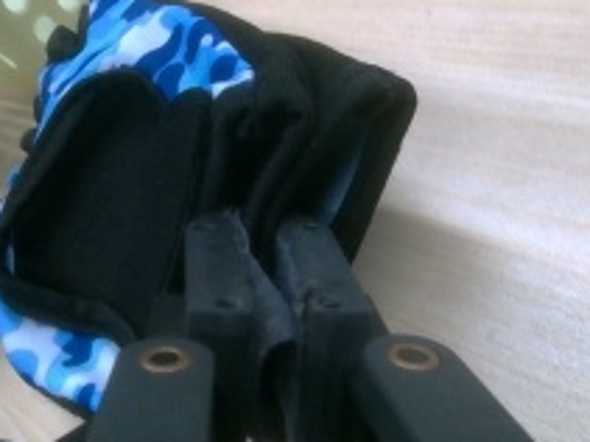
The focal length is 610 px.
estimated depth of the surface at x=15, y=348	0.09 m.
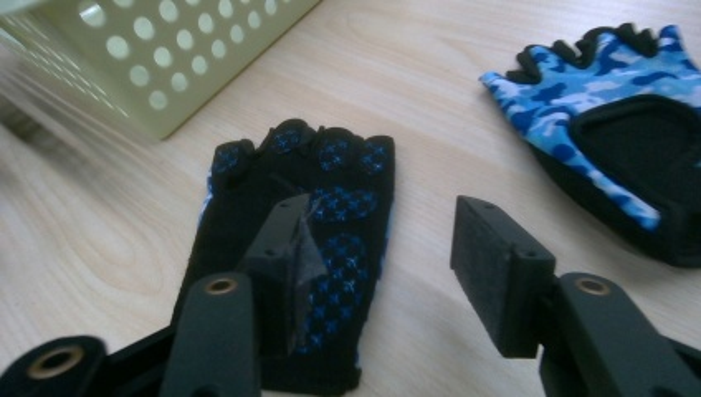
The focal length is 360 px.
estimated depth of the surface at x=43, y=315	0.15 m.
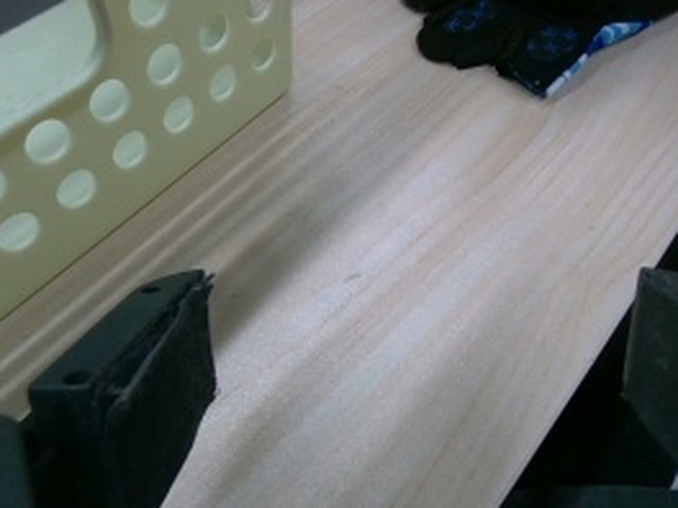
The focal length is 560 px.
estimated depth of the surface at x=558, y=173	0.16 m.
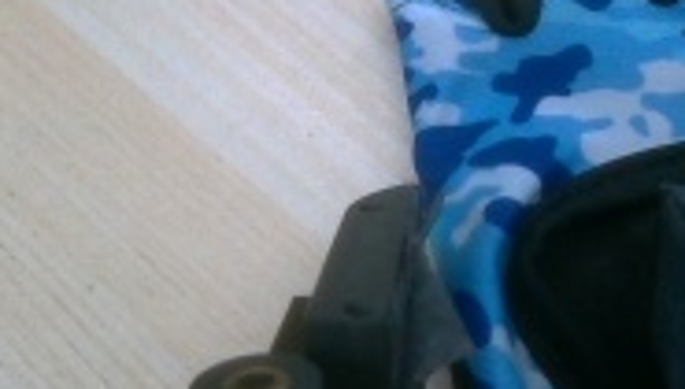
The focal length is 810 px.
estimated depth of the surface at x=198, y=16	0.15 m.
